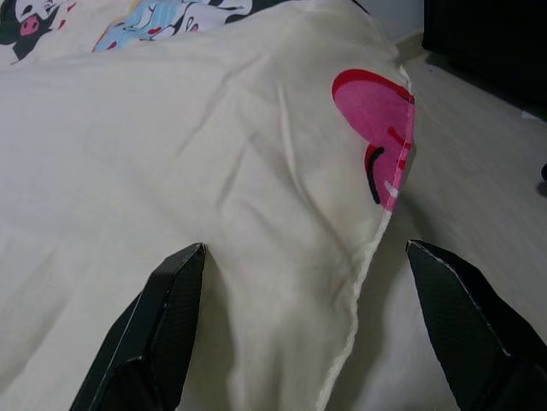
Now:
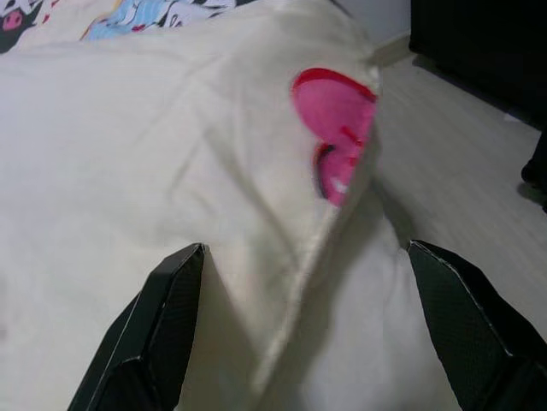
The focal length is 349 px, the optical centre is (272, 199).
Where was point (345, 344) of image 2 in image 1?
[398, 360]
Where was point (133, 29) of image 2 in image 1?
[149, 32]
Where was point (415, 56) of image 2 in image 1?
[428, 53]
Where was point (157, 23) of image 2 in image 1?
[173, 26]
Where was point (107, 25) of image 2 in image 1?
[123, 28]
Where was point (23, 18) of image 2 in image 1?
[40, 23]
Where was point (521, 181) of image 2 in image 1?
[541, 180]
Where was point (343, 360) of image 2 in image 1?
[397, 377]
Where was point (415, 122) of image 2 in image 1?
[429, 121]
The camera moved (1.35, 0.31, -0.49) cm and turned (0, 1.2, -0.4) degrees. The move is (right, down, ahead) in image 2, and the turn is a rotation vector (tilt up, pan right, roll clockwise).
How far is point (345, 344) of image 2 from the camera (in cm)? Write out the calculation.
Match in image 1: (398, 360)
Lens distortion: small
Corrected for the turn = (398, 360) rotated by (0, -1.2, 0.4) degrees = (389, 360)
Shift in x = 389 - 345 = 44 px
Pixels from centre = 389 - 272 = 117 px
Depth = (focal length × move right - pixels from centre × move ahead) / shift = (349 × 1.35 - 117 × (-0.49)) / 44 = (471.15 - (-57.33)) / 44 = 528.48 / 44 = 12.0 cm
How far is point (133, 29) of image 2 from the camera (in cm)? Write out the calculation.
Match in image 1: (149, 32)
Lens distortion: small
Corrected for the turn = (149, 32) rotated by (0, -1.2, 0.4) degrees = (142, 30)
Shift in x = 142 - 133 = 9 px, too small to triangulate
Depth ≈ 34.2 cm
